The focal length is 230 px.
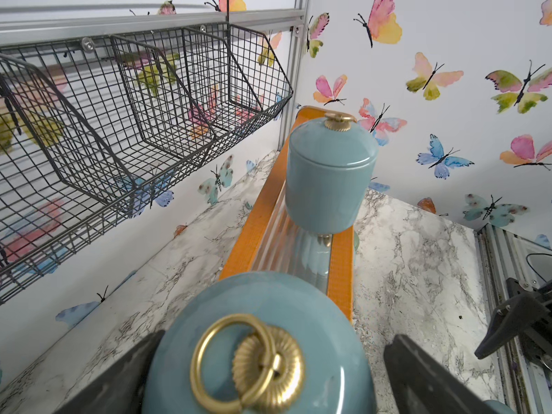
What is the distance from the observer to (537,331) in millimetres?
250

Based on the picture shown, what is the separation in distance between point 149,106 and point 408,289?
0.63 meters

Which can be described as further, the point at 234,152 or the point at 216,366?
the point at 234,152

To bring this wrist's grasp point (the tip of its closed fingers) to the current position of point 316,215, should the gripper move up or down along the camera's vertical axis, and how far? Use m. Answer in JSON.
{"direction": "up", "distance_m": 0.045}

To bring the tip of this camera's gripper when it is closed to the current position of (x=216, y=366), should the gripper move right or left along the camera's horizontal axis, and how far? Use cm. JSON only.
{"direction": "left", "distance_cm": 1.7}

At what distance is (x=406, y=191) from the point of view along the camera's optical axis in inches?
32.66

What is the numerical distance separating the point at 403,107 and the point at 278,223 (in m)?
0.67

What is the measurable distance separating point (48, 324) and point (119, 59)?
1.270 ft

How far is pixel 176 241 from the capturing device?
55.8cm

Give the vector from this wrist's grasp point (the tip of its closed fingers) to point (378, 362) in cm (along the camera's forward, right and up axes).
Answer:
(32.9, 18.9, -21.5)

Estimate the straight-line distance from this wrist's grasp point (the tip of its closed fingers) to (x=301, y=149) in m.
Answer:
0.14

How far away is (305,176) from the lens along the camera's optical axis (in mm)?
192

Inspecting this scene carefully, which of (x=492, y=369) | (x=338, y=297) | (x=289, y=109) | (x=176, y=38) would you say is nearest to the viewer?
(x=338, y=297)

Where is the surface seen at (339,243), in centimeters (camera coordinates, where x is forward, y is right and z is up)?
(22.2, 6.1, -3.3)

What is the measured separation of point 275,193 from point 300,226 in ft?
0.18

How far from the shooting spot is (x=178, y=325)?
7.9 cm

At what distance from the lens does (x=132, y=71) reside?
33.6 centimetres

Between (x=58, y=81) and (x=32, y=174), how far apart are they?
110 mm

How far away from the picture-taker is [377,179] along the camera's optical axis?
86.0 cm

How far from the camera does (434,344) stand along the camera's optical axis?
45.8 centimetres

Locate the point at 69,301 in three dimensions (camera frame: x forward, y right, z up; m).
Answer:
(0.377, -0.340, -0.145)

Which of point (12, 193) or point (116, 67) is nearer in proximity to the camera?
point (12, 193)

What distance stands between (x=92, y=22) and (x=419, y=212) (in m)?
0.85

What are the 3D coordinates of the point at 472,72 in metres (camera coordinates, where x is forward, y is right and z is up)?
(0.591, 0.493, 0.316)

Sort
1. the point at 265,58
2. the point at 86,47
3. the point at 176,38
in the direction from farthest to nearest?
the point at 265,58 → the point at 176,38 → the point at 86,47

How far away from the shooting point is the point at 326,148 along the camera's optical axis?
7.21 inches
